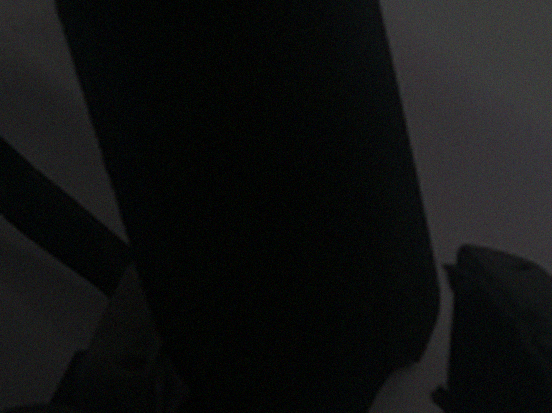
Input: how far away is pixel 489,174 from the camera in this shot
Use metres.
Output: Somewhere near 0.168 m.
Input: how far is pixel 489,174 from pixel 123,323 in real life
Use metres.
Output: ~0.111 m
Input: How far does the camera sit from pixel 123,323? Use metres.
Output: Looks like 0.080 m.
